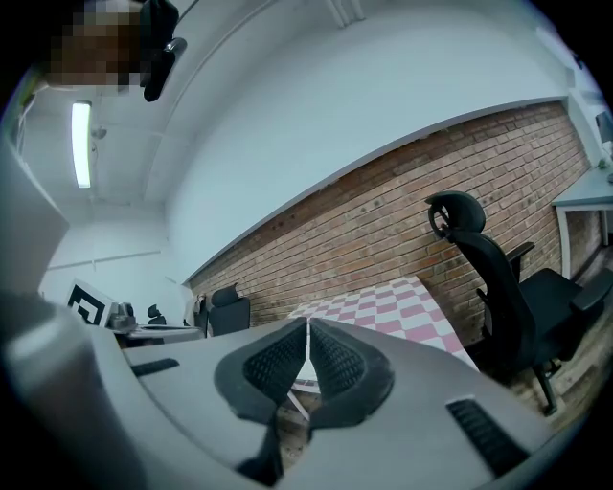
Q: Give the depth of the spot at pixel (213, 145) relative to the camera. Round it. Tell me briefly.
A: From where the picture was taken, the spot at pixel (213, 145) is about 48in away.
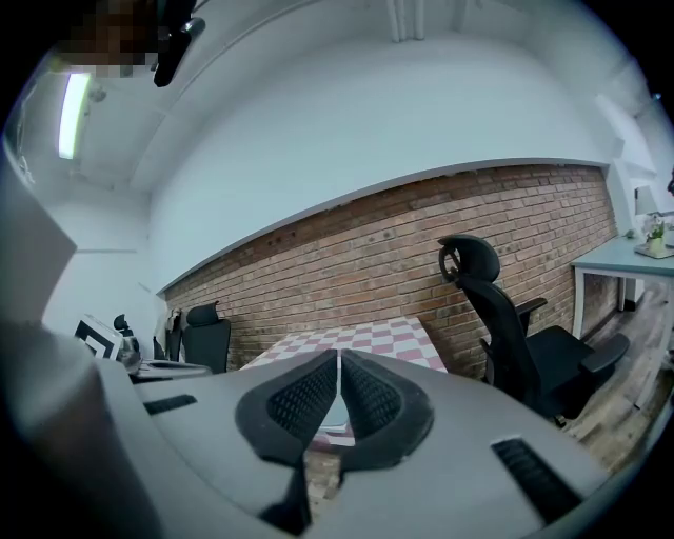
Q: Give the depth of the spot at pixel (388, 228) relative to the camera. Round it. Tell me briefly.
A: From where the picture was taken, the spot at pixel (388, 228) is about 32in away.
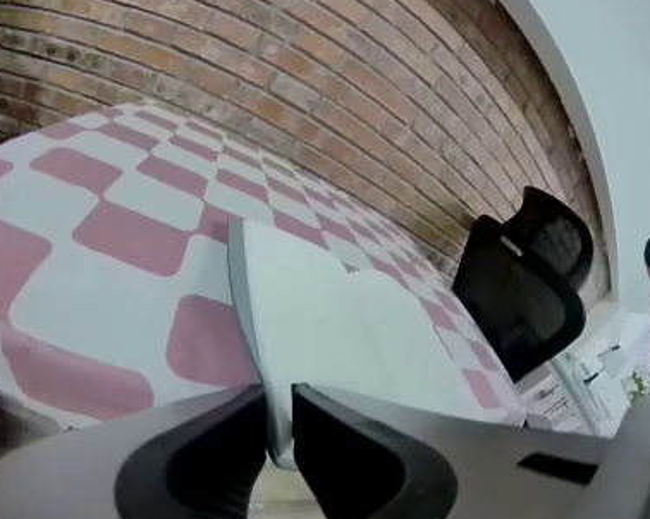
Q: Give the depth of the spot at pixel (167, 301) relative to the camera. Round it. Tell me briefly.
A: From where the picture was taken, the spot at pixel (167, 301) is about 6in away.
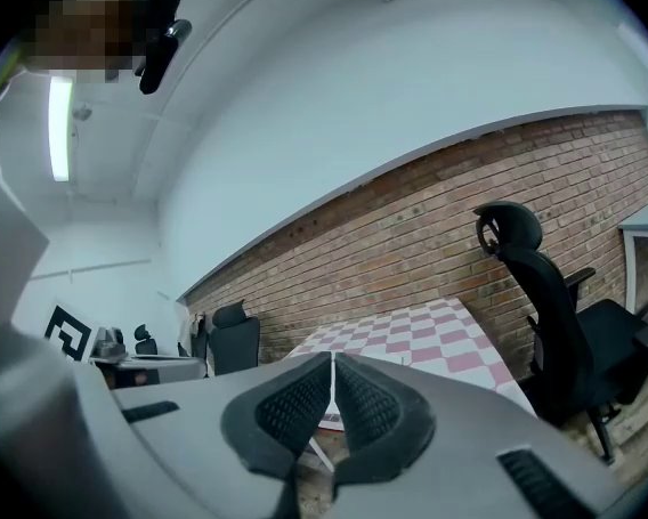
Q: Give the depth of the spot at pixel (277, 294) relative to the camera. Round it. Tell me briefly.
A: From where the picture was taken, the spot at pixel (277, 294) is about 48in away.
